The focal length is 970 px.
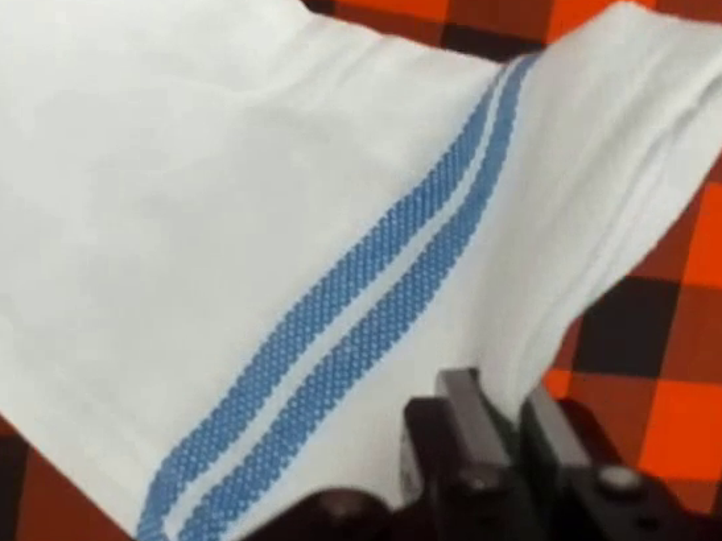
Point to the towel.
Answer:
(57, 118)

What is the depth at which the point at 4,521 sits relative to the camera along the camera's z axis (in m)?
0.327

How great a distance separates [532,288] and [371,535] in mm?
66

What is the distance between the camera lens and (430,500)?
13.2cm

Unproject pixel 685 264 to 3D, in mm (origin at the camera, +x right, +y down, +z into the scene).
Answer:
(129, -2, 393)

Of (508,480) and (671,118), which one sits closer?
(508,480)

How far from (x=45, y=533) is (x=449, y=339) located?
21.1 cm

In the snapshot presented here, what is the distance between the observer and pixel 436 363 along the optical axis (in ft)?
0.605

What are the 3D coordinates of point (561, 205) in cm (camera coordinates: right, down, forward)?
(3.4, -1.1, 16.8)

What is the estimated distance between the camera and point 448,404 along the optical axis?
0.159 m

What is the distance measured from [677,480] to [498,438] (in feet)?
0.961

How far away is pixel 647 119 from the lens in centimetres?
16.5

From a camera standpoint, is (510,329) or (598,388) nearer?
(510,329)

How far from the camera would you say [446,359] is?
18.3 cm

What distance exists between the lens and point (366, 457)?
18.7 cm

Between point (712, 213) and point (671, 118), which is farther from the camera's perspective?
point (712, 213)

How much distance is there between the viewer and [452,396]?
0.524 feet

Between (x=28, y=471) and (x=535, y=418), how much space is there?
231mm
